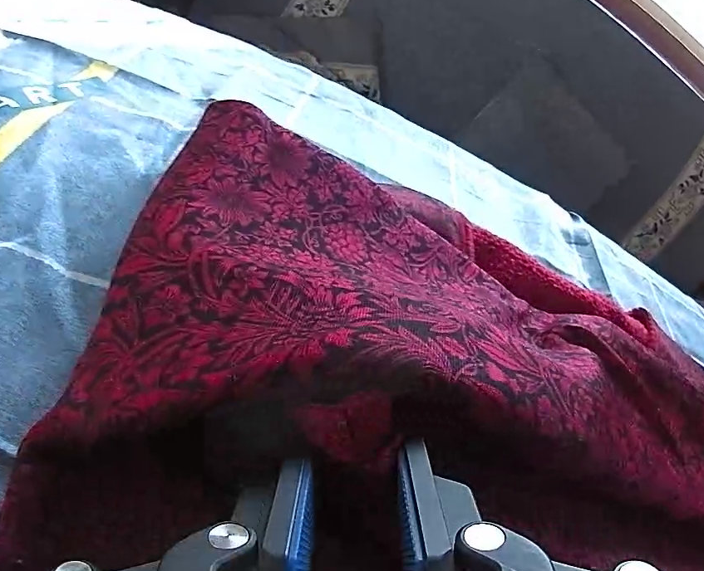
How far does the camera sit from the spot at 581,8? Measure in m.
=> I'd estimate 0.979 m.
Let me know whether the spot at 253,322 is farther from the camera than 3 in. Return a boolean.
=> true
